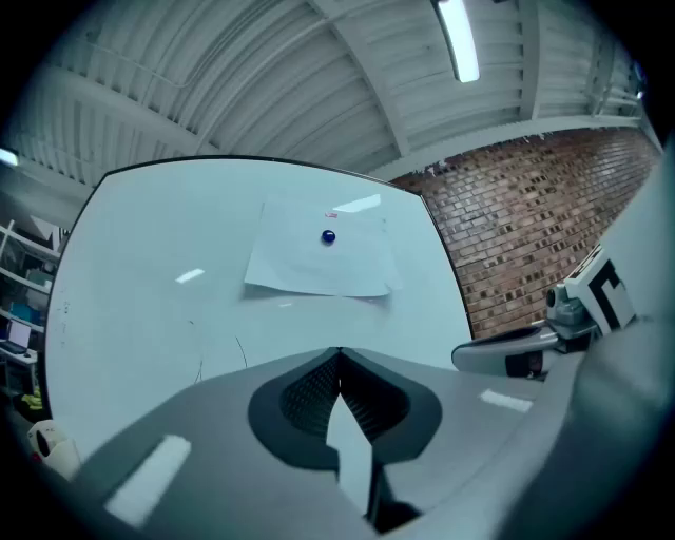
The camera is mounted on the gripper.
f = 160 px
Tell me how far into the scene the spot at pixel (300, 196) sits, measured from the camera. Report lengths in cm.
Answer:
35
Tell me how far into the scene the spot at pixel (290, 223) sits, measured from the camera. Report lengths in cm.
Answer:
31
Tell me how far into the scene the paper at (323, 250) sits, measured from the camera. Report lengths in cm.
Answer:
31
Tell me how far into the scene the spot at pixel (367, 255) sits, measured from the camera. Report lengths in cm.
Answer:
34
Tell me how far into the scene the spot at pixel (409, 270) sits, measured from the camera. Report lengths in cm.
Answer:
37
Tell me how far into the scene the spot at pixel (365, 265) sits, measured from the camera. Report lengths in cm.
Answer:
33
